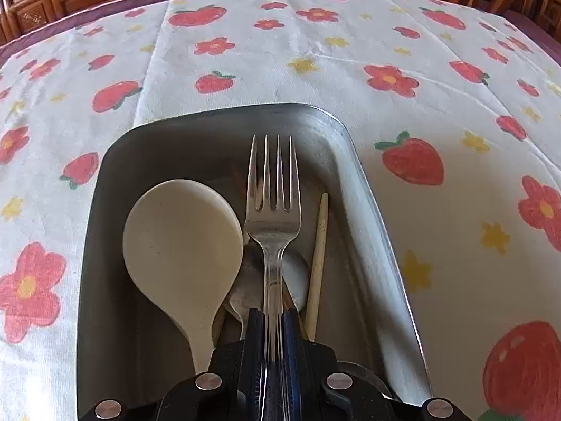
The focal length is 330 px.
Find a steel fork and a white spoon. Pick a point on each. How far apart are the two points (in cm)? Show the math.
Steel fork: pixel (272, 224), depth ≈ 14.8 cm
White spoon: pixel (181, 239), depth ≈ 14.3 cm
Difference in the image plane ≈ 4.2 cm
Depth difference = 14.8 − 14.3 = 0.5 cm
Distance = √(difference in the image plane² + depth difference²) = √(4.2² + 0.5²) = 4.2 cm
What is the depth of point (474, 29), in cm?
37.2
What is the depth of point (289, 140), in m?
0.166
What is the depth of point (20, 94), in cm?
29.5
